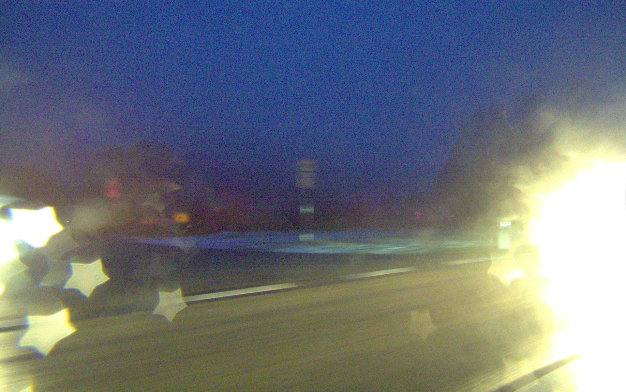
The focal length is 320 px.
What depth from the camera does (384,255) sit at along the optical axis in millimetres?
9532

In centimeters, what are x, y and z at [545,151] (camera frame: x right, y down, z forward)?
(2329, -451, 3241)

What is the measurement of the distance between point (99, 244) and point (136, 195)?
3.85m

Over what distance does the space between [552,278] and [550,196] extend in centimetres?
3529

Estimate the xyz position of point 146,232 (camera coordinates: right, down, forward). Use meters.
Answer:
(-10.25, 1.98, 19.53)

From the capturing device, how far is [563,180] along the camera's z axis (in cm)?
3134

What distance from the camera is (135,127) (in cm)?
2224

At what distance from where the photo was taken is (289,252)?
10.7 m

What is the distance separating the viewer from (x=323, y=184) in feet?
40.2

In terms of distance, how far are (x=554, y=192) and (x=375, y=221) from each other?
2220cm

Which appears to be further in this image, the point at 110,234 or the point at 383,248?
the point at 110,234

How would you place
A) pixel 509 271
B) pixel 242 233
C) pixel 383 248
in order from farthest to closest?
1. pixel 242 233
2. pixel 383 248
3. pixel 509 271

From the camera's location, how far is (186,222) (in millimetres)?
19995

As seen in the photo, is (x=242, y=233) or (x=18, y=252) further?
(x=242, y=233)

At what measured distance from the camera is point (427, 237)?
13712 millimetres

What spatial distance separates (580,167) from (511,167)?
222 inches

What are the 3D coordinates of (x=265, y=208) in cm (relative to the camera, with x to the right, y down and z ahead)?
(-353, 70, 2272)

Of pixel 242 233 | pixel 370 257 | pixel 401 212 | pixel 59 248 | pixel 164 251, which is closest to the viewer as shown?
pixel 370 257

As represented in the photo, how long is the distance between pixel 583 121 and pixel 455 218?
1594 cm

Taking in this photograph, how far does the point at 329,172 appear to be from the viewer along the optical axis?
1224 centimetres

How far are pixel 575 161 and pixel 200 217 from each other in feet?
119

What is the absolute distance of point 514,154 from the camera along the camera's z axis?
33700 mm

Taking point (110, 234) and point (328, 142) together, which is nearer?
point (328, 142)
